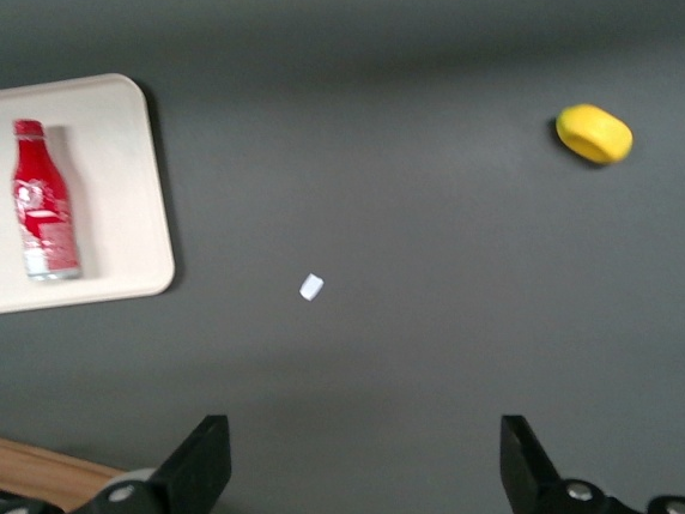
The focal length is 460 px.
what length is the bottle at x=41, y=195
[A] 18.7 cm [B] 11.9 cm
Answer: A
